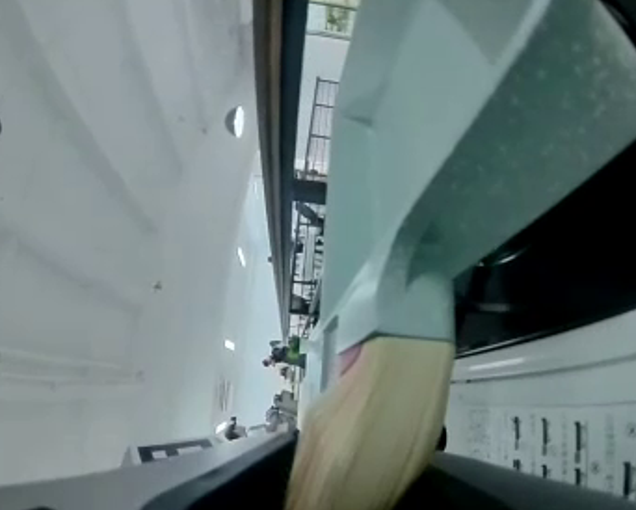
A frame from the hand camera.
**Question:** For this image, is the spot at pixel (311, 79) less than 10 feet away from the camera?
A. No
B. Yes
**Answer:** A

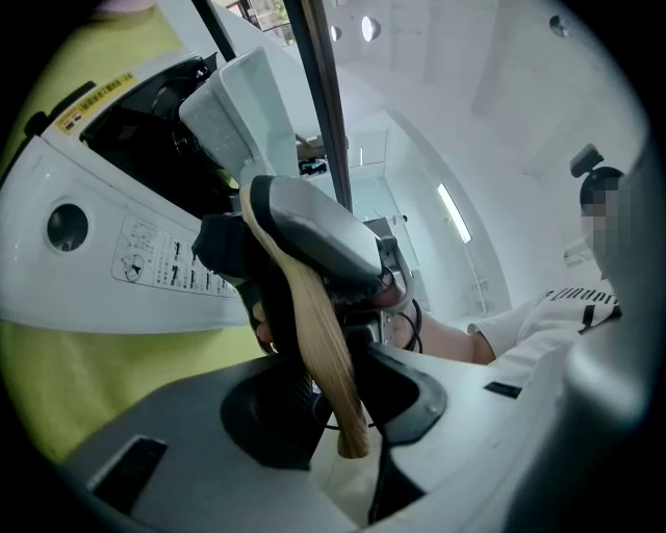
**Question:** For this image, is the spot at pixel (424, 227) less than 15 feet away from the camera?
A. Yes
B. No
**Answer:** A

